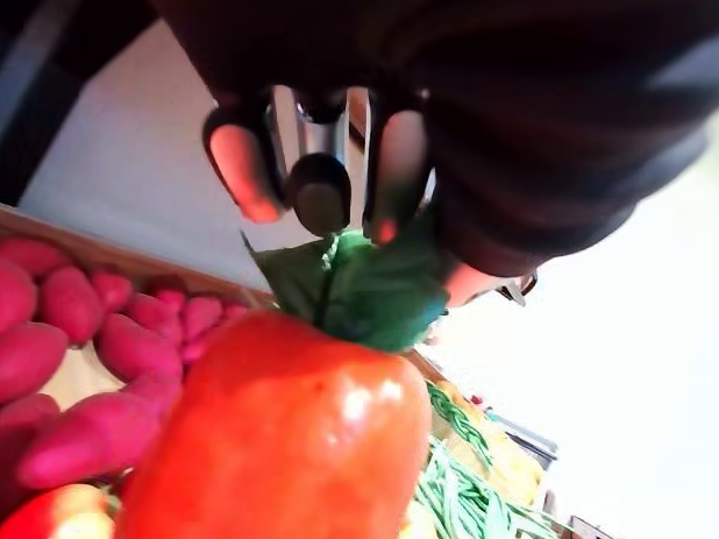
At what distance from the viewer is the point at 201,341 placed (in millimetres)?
328

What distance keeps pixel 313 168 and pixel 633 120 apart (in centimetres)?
7.7

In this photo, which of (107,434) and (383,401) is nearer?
(383,401)

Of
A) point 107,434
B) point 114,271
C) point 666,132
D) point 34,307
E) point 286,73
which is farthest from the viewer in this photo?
point 114,271

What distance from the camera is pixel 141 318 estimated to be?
30.2cm

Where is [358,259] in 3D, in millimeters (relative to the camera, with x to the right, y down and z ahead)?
(0, -3, 100)

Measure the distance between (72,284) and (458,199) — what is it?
304mm

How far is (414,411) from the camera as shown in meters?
0.102

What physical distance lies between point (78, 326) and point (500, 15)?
0.976 ft

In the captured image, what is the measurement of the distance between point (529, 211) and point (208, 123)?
80 millimetres

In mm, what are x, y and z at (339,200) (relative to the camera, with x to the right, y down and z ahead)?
(-6, -20, 105)

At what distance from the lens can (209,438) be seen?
8.5cm

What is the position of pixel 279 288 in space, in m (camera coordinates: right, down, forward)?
(-0.024, 0.006, 0.104)

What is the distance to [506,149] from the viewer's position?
5.7 cm

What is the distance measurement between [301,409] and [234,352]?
2.6 centimetres

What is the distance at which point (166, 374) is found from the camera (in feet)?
0.837

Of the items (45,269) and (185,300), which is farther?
(185,300)

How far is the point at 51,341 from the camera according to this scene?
0.212 metres

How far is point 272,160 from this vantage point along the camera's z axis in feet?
0.337

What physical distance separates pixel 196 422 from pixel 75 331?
0.213 m

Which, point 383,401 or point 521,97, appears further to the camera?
point 383,401

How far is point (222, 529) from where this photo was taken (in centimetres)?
7.7

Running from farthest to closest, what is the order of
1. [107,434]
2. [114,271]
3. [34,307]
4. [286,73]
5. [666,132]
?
[114,271] > [34,307] > [107,434] > [286,73] > [666,132]
